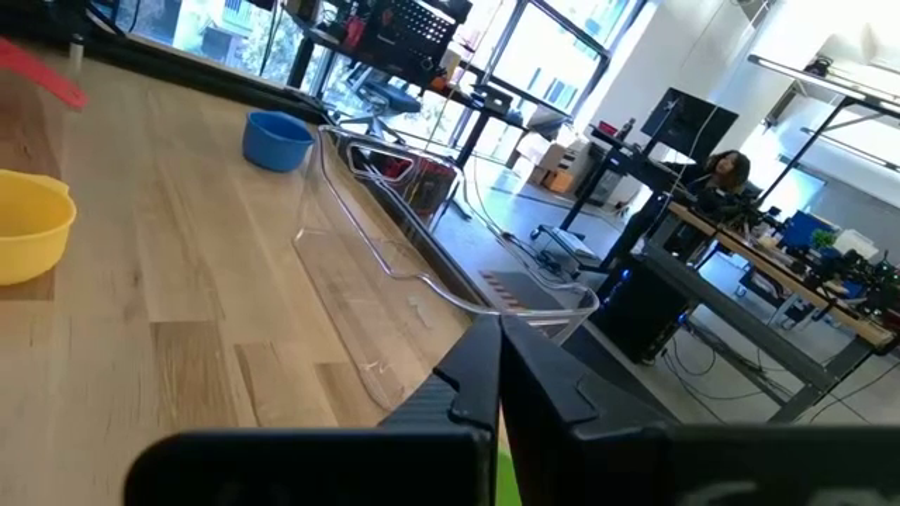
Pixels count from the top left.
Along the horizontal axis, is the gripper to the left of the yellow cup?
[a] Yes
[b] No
b
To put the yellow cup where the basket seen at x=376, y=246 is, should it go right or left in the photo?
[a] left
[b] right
b
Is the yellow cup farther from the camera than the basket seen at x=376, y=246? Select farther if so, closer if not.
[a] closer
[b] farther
a
